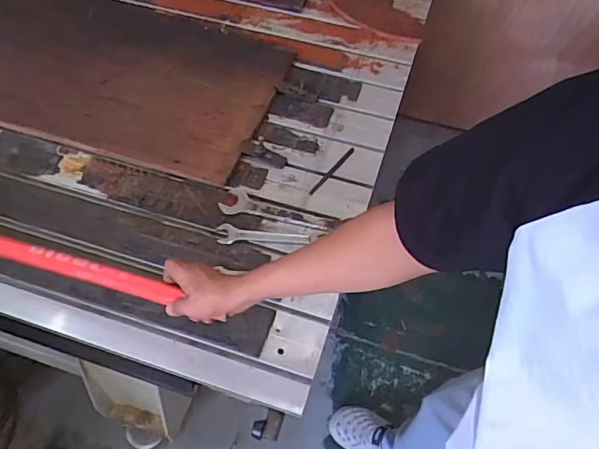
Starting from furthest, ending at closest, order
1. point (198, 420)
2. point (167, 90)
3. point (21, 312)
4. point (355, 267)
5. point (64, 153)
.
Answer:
point (198, 420) > point (167, 90) > point (64, 153) > point (21, 312) > point (355, 267)

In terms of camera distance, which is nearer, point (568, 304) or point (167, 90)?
point (568, 304)

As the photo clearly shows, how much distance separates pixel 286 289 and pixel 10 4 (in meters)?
1.173

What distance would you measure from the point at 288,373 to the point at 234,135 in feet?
1.674

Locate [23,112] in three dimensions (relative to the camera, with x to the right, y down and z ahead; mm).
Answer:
(-576, -235, 1060)

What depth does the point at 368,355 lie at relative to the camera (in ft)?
5.131

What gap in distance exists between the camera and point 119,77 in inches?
43.58

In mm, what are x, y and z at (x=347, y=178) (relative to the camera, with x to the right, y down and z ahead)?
(94, -90, 998)

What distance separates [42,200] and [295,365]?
55.7 cm

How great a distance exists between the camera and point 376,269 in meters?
0.568

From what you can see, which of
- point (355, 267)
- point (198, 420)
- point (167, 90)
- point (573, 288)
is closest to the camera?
point (573, 288)

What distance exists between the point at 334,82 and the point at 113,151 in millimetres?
503

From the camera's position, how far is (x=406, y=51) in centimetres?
125.0

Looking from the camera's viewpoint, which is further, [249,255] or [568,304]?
[249,255]

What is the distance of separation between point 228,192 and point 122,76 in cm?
40.1

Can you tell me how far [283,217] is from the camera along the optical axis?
3.053 feet

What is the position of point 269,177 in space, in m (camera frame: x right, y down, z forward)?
(-0.058, -0.090, 0.985)

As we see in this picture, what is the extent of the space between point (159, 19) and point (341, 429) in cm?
117.5

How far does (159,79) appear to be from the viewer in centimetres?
111.6

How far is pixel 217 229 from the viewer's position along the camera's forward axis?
90.5 centimetres

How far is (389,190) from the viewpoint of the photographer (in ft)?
6.540

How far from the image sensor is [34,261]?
769 millimetres

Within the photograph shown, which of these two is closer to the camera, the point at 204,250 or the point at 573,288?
the point at 573,288
